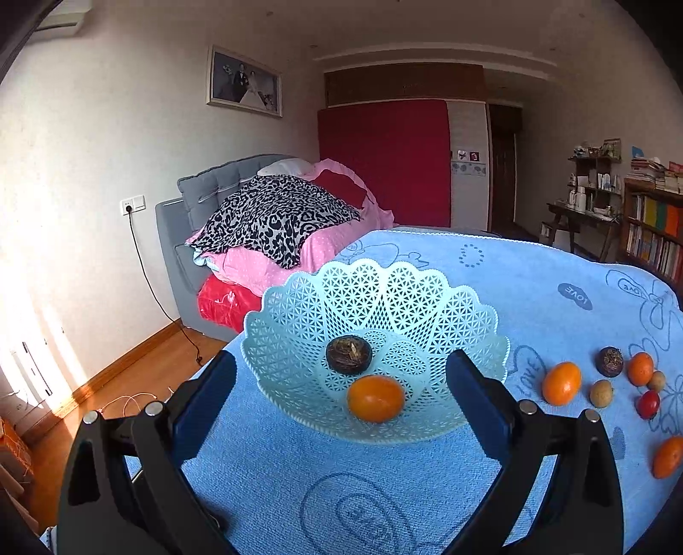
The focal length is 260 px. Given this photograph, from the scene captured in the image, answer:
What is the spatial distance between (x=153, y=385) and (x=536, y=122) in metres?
5.64

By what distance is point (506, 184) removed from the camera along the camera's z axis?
14.442 feet

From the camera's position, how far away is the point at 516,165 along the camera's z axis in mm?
4220

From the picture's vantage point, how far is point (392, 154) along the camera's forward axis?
10.324 ft

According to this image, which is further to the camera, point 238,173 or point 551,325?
point 238,173

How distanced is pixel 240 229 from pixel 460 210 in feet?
10.01

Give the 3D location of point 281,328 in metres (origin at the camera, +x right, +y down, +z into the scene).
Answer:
(-0.052, 0.045, 0.235)

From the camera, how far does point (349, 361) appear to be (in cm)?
20.6

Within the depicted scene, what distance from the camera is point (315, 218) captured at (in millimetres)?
1196

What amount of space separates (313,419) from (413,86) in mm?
4012

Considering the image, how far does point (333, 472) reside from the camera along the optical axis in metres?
0.14

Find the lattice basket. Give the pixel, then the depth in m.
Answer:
[427, 299], 0.271 m

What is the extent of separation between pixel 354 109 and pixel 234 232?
2905 mm

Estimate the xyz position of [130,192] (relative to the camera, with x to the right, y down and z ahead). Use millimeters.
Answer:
(-1249, -525, 1137)

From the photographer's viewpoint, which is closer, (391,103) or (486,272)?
(486,272)

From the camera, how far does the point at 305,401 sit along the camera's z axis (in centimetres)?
17.5

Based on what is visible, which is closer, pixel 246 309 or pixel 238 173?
pixel 246 309

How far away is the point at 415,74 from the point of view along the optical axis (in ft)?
9.01
